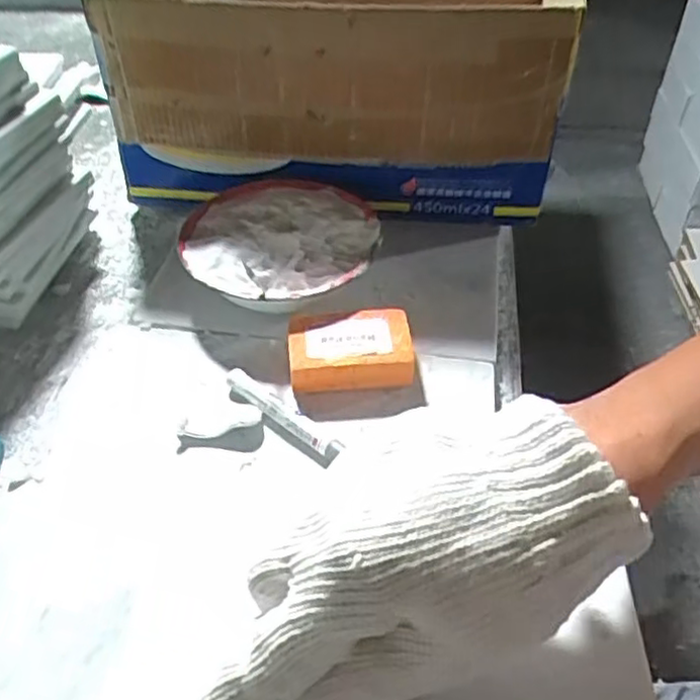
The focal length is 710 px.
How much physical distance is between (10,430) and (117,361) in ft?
0.311

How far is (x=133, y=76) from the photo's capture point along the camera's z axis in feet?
2.156

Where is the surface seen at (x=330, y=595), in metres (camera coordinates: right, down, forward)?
(-0.006, 0.071, 0.206)

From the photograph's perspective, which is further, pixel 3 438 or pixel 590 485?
pixel 3 438

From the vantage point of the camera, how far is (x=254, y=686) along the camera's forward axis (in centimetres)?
22.0

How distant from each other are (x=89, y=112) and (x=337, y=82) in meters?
0.472

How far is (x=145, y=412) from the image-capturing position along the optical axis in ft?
1.760

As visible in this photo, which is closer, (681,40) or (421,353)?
(421,353)

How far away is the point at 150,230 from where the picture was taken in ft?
2.396

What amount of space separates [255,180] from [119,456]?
0.314 m

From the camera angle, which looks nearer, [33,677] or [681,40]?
[33,677]

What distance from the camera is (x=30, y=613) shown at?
0.268 m

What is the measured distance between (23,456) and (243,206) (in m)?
0.282

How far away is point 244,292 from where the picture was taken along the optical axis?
556 millimetres

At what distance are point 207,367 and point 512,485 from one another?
1.254 ft

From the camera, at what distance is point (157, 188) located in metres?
0.729

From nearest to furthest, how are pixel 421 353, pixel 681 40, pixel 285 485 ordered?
pixel 285 485 → pixel 421 353 → pixel 681 40

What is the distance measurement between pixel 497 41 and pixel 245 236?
0.860 feet

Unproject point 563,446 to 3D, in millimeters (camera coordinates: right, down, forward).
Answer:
(65, 29, 217)

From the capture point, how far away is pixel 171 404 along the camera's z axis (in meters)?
0.535

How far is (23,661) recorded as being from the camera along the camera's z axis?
25.5cm

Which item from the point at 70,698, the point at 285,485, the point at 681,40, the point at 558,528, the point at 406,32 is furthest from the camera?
the point at 681,40

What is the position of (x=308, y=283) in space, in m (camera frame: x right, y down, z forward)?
(-0.034, -0.054, 0.581)
